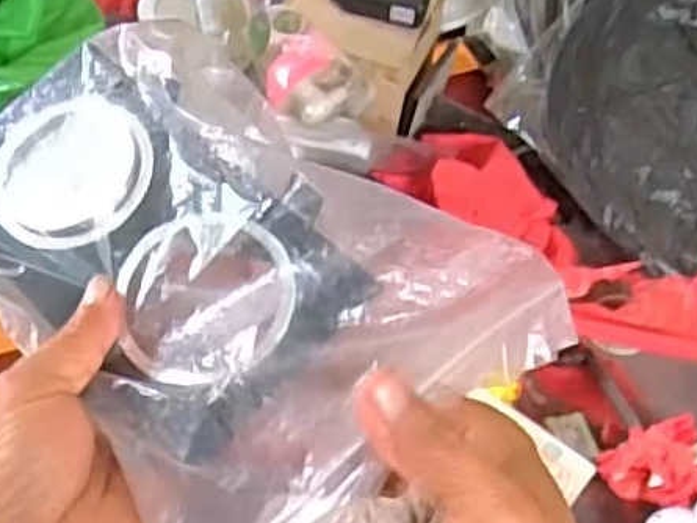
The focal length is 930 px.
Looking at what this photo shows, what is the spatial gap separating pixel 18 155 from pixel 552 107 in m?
0.761

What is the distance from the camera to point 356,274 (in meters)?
0.301

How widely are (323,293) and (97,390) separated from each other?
84 mm

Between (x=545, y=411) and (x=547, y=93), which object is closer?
(x=545, y=411)

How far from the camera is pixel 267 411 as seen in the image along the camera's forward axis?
0.285 meters

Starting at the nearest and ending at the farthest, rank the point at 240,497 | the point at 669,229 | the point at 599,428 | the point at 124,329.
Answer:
the point at 240,497 < the point at 124,329 < the point at 599,428 < the point at 669,229

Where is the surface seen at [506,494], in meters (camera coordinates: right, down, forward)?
(0.044, 0.065, 0.262)

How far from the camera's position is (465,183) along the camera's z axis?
990 mm

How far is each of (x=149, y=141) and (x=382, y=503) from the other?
163 mm

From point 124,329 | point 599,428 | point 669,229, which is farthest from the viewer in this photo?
point 669,229

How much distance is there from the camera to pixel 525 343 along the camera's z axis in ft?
0.986

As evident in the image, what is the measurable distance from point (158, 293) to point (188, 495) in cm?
7.6

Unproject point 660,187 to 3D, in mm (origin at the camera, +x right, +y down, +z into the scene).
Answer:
(323, -77, 1009)

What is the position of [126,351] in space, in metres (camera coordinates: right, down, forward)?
(-0.077, 0.031, 0.315)

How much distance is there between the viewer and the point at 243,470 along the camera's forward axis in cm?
28.2

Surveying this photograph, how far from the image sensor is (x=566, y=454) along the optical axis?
2.703 feet

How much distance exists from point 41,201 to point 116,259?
0.154 feet

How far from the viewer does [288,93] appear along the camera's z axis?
3.148 ft

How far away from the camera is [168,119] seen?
1.160ft

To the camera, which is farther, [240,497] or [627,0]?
[627,0]

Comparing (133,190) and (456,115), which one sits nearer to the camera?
(133,190)

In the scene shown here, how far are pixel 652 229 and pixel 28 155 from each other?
78.3 centimetres

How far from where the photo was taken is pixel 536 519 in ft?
0.869
